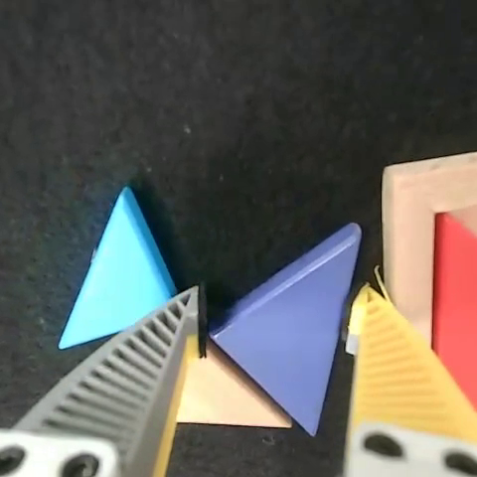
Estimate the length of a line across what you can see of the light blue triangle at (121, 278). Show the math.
Actual span ≈ 2.1 cm
Edge pixels: (90, 266), (170, 297)
Span in pixels = √((170 - 90)² + (297 - 266)²) = 86 px
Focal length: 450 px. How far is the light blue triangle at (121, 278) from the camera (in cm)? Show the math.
Distance from the camera = focal length · actual span / span in pixels = 450 · 2.1 / 86 = 11.0 cm
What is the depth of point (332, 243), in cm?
11.3
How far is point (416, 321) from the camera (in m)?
0.118
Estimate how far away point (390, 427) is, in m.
0.075
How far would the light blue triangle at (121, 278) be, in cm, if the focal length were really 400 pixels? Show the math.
Distance from the camera = focal length · actual span / span in pixels = 400 · 2.1 / 86 = 9.8 cm
